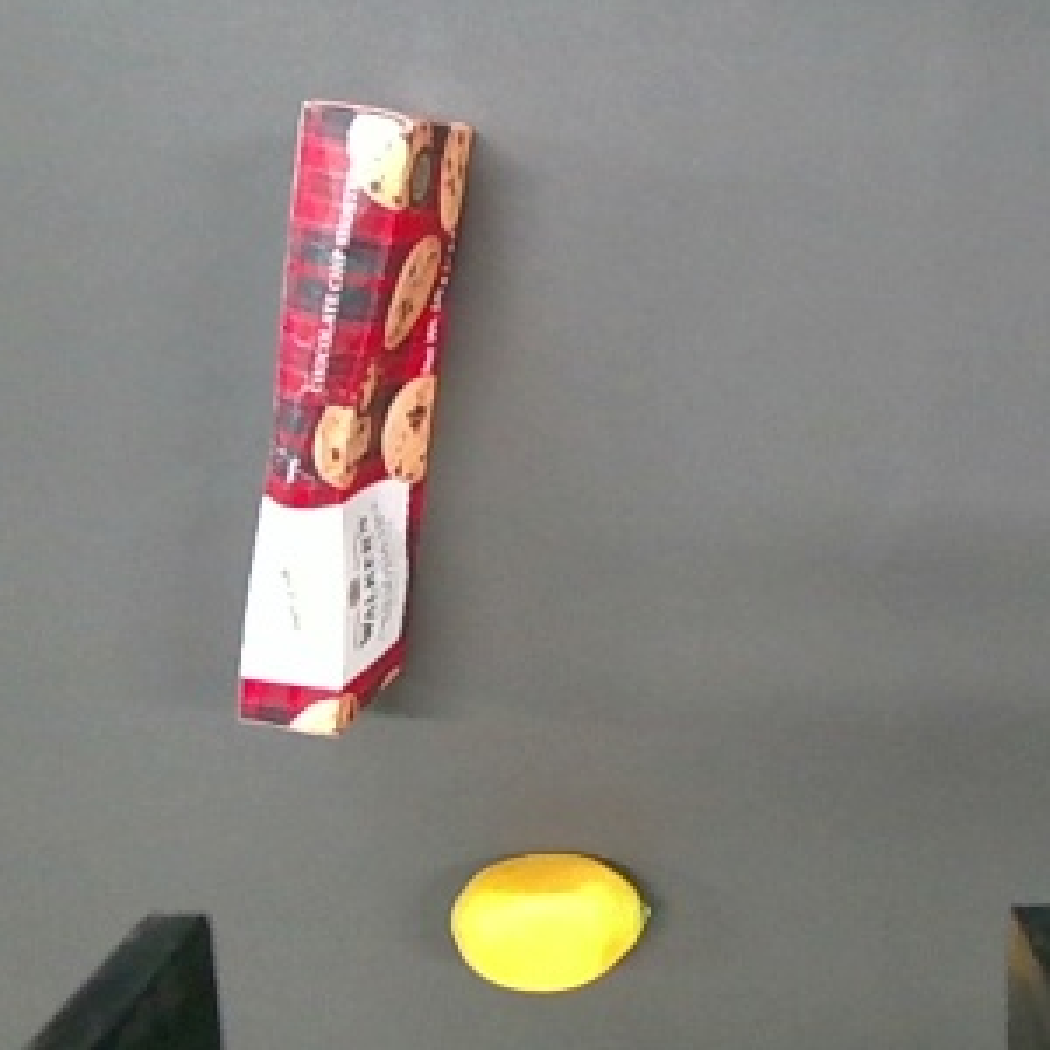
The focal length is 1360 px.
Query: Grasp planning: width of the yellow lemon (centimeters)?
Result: approx. 5.7 centimetres
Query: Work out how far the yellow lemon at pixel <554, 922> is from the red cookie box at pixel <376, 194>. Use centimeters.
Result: approx. 30.7 centimetres
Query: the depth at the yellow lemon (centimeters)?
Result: approx. 57.1 centimetres
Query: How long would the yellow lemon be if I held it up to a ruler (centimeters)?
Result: approx. 8.1 centimetres
